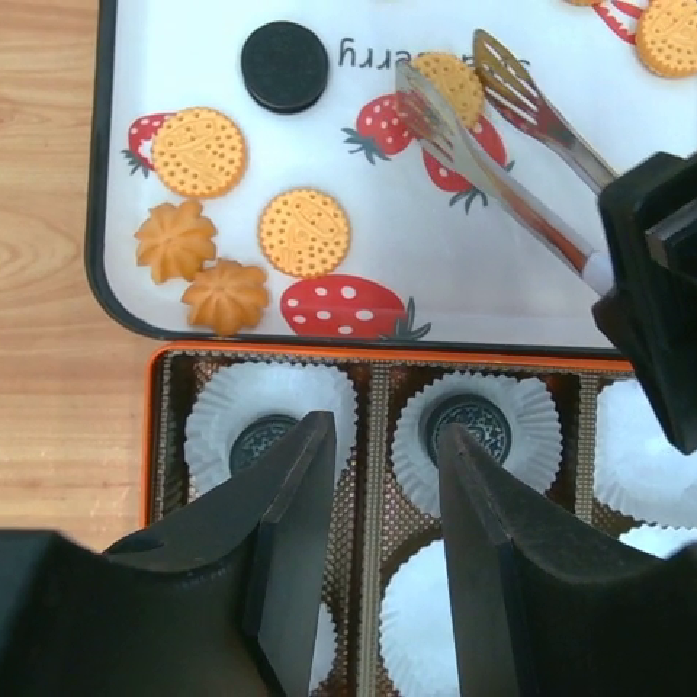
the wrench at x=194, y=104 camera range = Wrench not visible.
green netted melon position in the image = Not visible.
